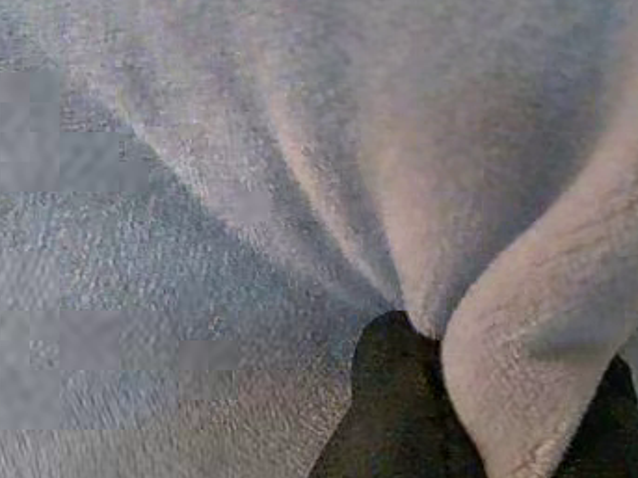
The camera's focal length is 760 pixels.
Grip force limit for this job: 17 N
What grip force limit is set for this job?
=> 17 N
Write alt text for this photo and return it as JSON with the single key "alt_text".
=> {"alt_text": "Close-up of soft greyish fabric gathered into folds at dark gripper fingers"}
Depth reading at the spot at pixel (142, 330), in centimetres?
=> ~9.8 cm
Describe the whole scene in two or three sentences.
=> A soft, fuzzy greyish fabric fills most of the view, with bluish and pinkish tones across it. Dark gripper fingers at the bottom right are holding a bunched part of it, and folds fan out from that point.
Which sits in front relative to the camera, the spot at pixel (75, 358) or the grey fabric near (527, 374)?
=> the grey fabric near (527, 374)
Estimate the distance from the camera to the spot at pixel (134, 220). [centimetres]
=> ~9.3 cm
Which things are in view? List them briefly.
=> Soft fabric and dark gripper fingers
